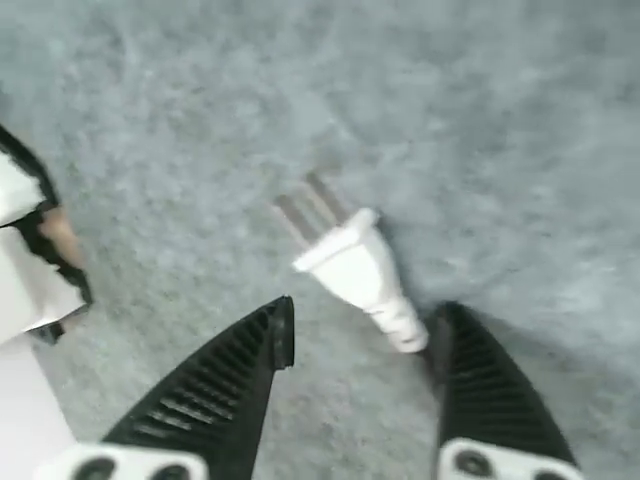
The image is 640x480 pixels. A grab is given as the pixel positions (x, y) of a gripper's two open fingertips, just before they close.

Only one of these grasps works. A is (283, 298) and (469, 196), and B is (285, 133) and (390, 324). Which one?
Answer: A

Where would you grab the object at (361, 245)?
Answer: [[340, 311], [443, 248]]

